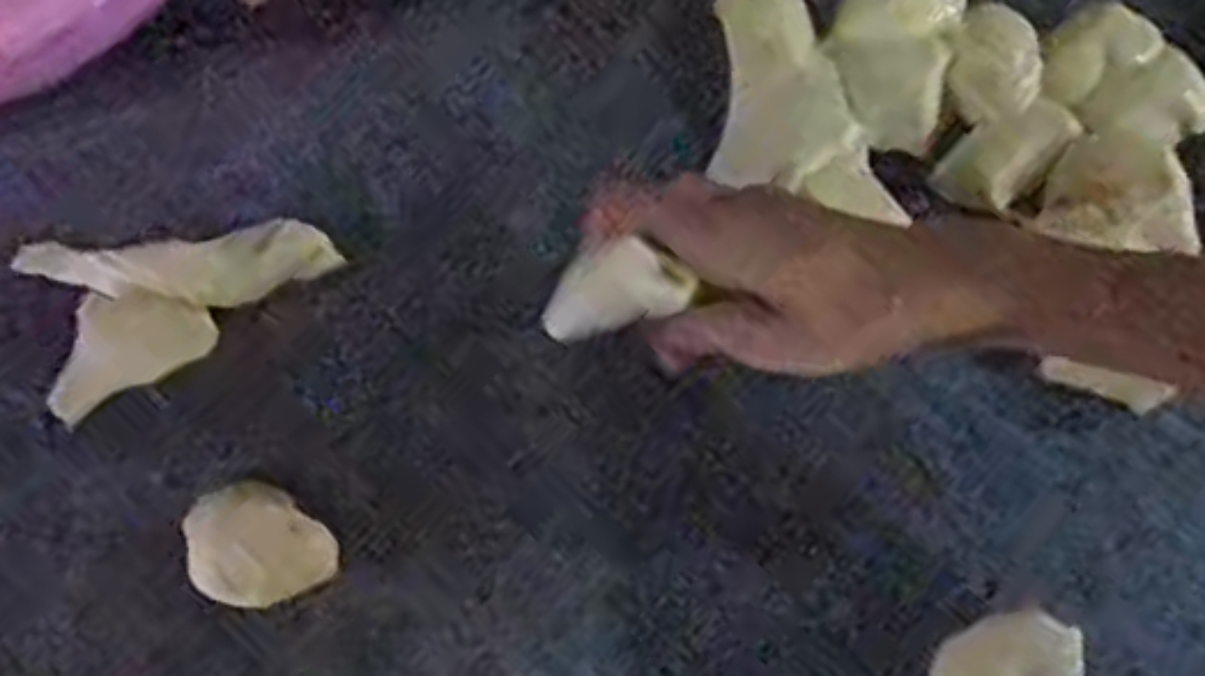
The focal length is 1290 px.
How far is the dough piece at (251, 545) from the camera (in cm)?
51.3
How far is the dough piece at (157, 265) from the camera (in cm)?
55.2
